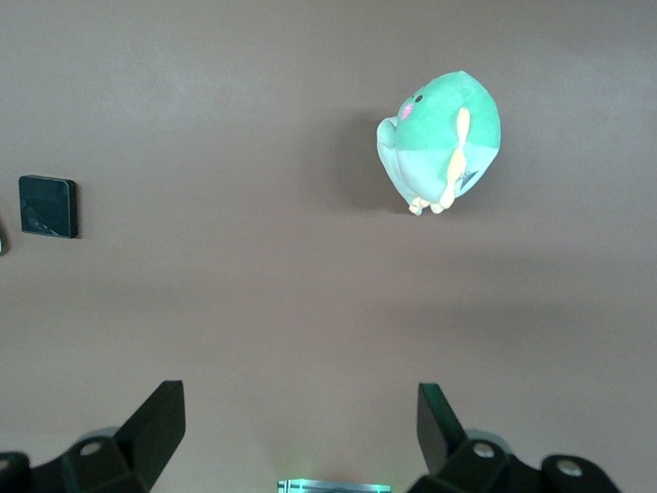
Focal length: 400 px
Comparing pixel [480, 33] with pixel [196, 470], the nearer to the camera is pixel [480, 33].
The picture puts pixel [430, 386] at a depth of 13.9cm.
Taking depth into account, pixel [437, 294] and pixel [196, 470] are 50.5cm apart.
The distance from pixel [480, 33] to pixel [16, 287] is 76.6cm.
